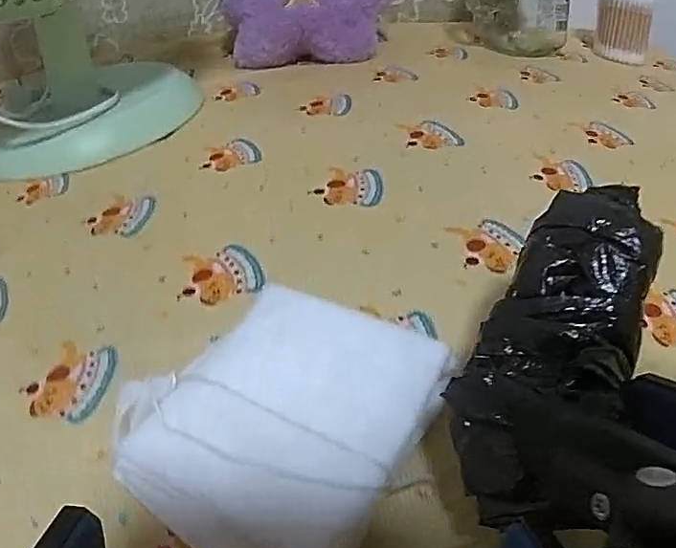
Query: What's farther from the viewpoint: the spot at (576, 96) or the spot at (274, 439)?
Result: Comparing the spot at (576, 96) with the spot at (274, 439), the object at greater depth is the spot at (576, 96).
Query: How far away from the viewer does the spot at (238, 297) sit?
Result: From where the picture was taken, the spot at (238, 297) is about 9.0 inches away.
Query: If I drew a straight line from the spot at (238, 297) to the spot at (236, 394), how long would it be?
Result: The estimated distance from the spot at (236, 394) to the spot at (238, 297) is 3.2 inches.
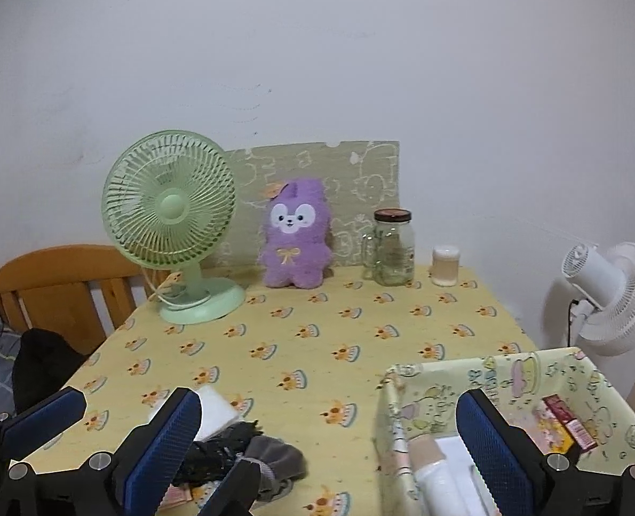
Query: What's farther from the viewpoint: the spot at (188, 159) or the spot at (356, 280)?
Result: Comparing the spot at (188, 159) with the spot at (356, 280), the object at greater depth is the spot at (356, 280).
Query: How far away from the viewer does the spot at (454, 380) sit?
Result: From where the picture was taken, the spot at (454, 380) is about 9.2 inches away.
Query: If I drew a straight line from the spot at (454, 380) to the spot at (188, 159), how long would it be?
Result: The estimated distance from the spot at (188, 159) to the spot at (454, 380) is 17.2 inches.
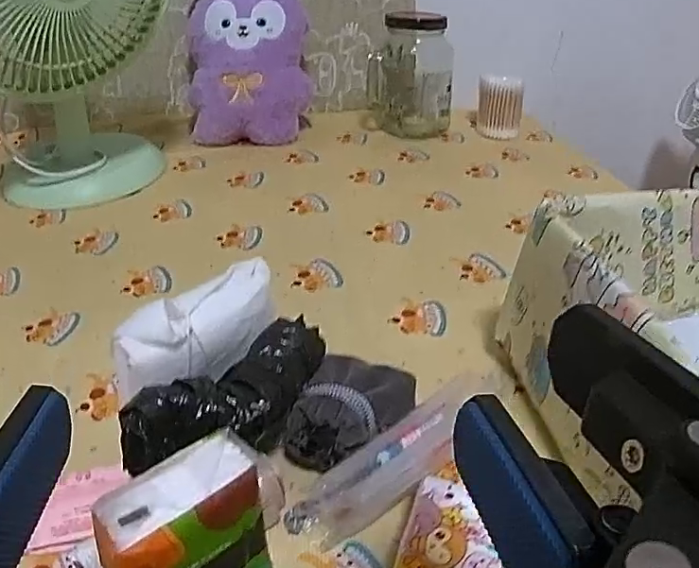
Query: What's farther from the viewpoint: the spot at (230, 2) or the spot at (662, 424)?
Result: Comparing the spot at (230, 2) with the spot at (662, 424), the object at greater depth is the spot at (230, 2).
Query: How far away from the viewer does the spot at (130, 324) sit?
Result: From where the picture was taken, the spot at (130, 324) is about 9.1 inches away.
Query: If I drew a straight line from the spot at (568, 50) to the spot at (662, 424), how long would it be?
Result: The estimated distance from the spot at (662, 424) to the spot at (568, 50) is 32.0 inches.
